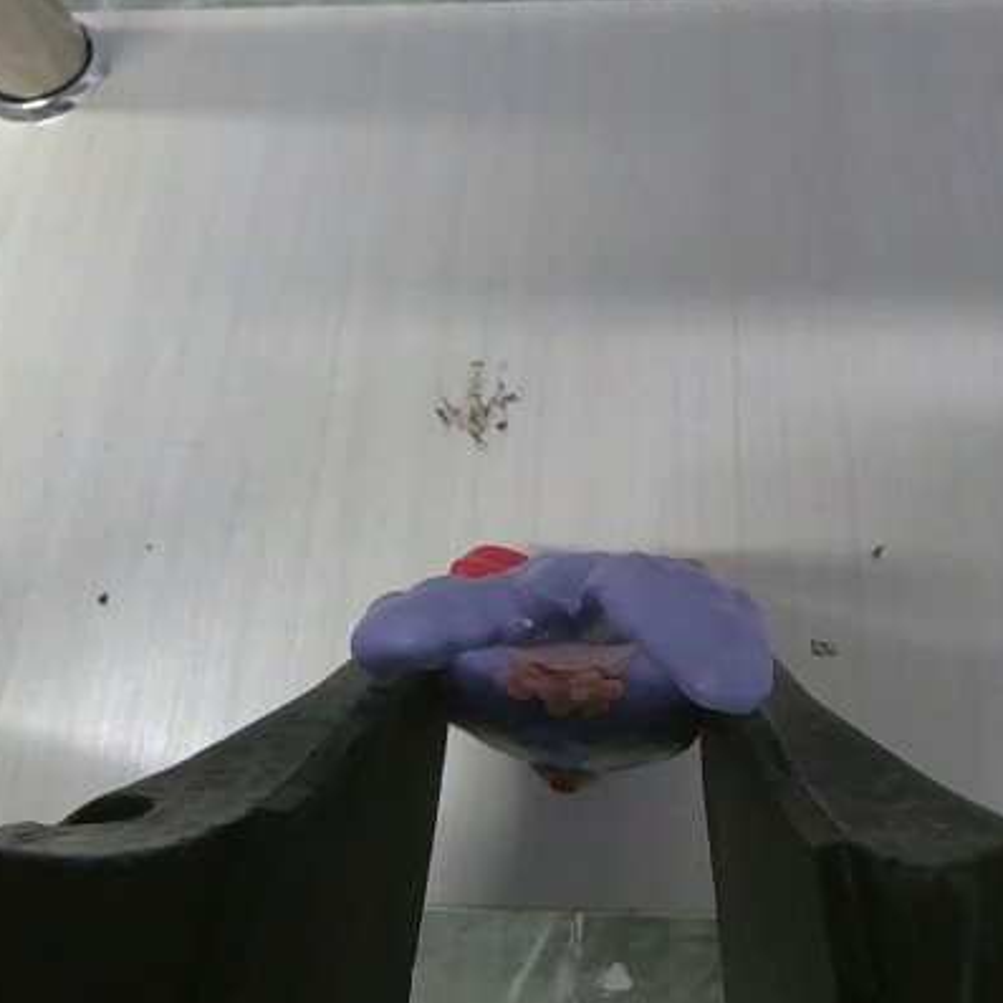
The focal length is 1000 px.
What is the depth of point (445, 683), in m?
0.111
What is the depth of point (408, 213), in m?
0.210
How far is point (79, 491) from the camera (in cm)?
18.9
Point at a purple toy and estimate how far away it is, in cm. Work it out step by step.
Location: (584, 663)
Edges: (359, 664), (770, 679)
Size in the image = sqrt((770 - 359)^2 + (679 - 664)^2) = 411 px
True size ≈ 4.9 cm
Depth = focal length * true size / size in the image = 1000 * 4.9 / 411 = 11.9 cm
